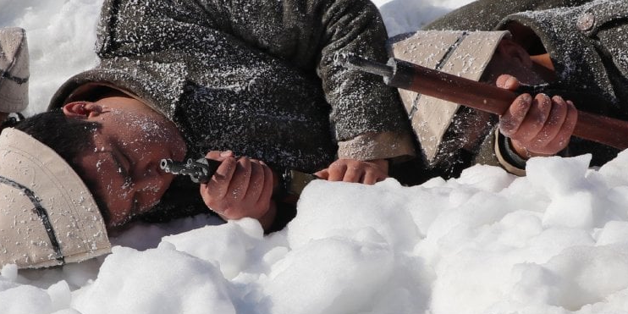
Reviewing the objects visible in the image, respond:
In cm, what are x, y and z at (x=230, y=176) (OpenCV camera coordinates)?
(-12, 3, 140)

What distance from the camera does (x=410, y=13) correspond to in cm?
322

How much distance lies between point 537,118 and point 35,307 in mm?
724

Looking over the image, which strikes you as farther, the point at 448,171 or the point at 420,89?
the point at 448,171

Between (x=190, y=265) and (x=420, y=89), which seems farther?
(x=420, y=89)

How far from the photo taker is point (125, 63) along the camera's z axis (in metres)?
1.75

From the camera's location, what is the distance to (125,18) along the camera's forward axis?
181 centimetres

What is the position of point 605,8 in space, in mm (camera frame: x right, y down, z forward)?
(526, -267, 1872)

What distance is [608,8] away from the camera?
6.12 ft

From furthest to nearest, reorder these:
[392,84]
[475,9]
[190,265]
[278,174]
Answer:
[475,9]
[278,174]
[392,84]
[190,265]

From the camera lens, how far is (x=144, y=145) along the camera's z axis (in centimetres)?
144

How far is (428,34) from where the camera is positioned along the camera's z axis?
1800mm

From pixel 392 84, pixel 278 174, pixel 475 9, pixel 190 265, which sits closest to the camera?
pixel 190 265

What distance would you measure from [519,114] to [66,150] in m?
0.62

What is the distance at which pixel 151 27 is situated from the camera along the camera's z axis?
179 centimetres

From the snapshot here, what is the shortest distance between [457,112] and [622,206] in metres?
0.54

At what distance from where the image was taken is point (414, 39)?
1799mm

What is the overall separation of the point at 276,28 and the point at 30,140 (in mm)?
576

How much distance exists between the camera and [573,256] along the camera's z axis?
969 mm

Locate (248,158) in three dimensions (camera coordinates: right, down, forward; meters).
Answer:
(-0.10, 0.00, 1.46)

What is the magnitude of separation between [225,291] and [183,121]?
0.63 metres

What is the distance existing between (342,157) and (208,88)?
25 centimetres

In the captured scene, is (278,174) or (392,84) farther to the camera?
(278,174)
